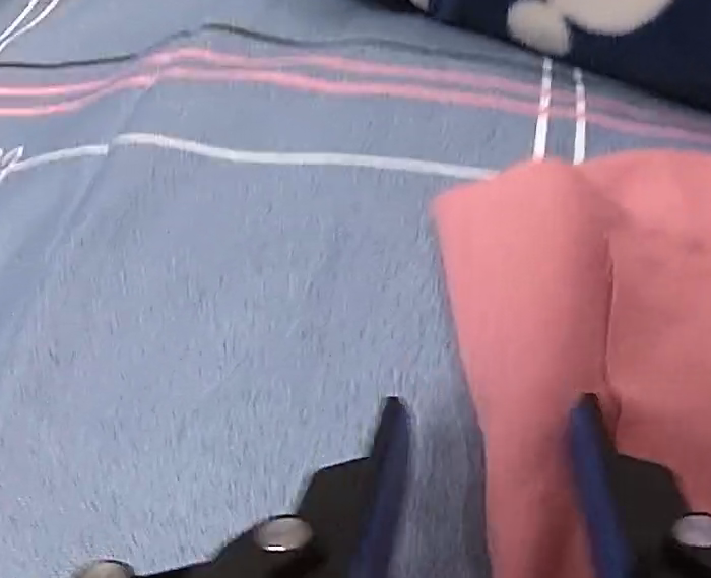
The direct distance between the bedspread at <97, 307> and point <626, 312> works out to 15 cm.
The photo places point <514, 253> at a depth of 15 cm.
Of point <152, 31> and the bedspread at <97, 307>, the lower depth value goes to the bedspread at <97, 307>.
Along the optical axis, point <188, 127> is offset behind point <470, 219> by 5 cm.
The straight-line distance between point <470, 219> and point <152, 31> is 21 cm.
The distance between the camera and point <626, 312> comes out to 15 cm.
Looking through the camera, point <311, 108> is about 21 cm away.
